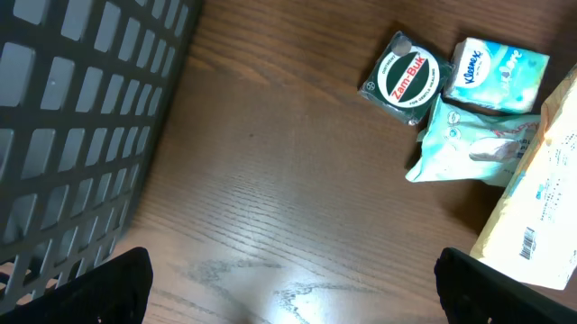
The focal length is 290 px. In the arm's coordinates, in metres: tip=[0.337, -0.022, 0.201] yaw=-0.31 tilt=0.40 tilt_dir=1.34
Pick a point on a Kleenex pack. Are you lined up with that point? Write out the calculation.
Kleenex pack: at (498, 76)
Where the gripper would land: (296, 182)
Gap right in the picture ≈ 0.178 m
Gap up in the picture ≈ 0.102 m
Picture right, in the arm's axes = (cos(yaw), sin(yaw)) = (cos(-0.31), sin(-0.31)) = (0.952, -0.305)
Picture up, in the arm's axes = (-sin(yaw), cos(yaw)) = (0.305, 0.952)
Move = gap right * picture right + gap up * picture up = 0.178 * (0.952, -0.305) + 0.102 * (0.305, 0.952) = (0.201, 0.043) m
Target = tip + move = (0.337, -0.022) + (0.201, 0.043) = (0.538, 0.021) m
Length of the move = sqrt(0.201^2 + 0.043^2) = 0.206 m
Lined up (within 0.02 m)? 0.206 >= 0.02, so no
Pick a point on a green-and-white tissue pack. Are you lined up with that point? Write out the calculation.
Green-and-white tissue pack: at (475, 144)
Where the gripper would land: (296, 182)
Gap right in the picture ≈ 0.160 m
Gap up in the picture ≈ 0.041 m
Picture right, in the arm's axes = (cos(yaw), sin(yaw)) = (cos(-0.31), sin(-0.31)) = (0.952, -0.305)
Picture up, in the arm's axes = (-sin(yaw), cos(yaw)) = (0.305, 0.952)
Move = gap right * picture right + gap up * picture up = 0.160 * (0.952, -0.305) + 0.041 * (0.305, 0.952) = (0.165, -0.010) m
Target = tip + move = (0.337, -0.022) + (0.165, -0.010) = (0.502, -0.032) m
Length of the move = sqrt(0.165^2 + (-0.010)^2) = 0.165 m
Lined up (within 0.02 m)? 0.165 >= 0.02, so no
